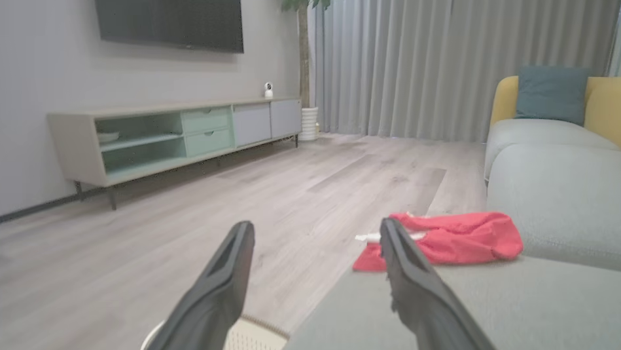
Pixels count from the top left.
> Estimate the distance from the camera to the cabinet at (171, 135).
Somewhere near 6.6 ft.
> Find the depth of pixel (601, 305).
It's roughly 1.1 ft from the lens.
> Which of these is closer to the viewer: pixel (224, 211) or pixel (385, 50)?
Pixel (224, 211).
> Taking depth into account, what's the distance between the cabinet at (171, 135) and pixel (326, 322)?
Looks like 6.2 ft.
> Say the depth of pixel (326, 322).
The depth is 1.2 ft.
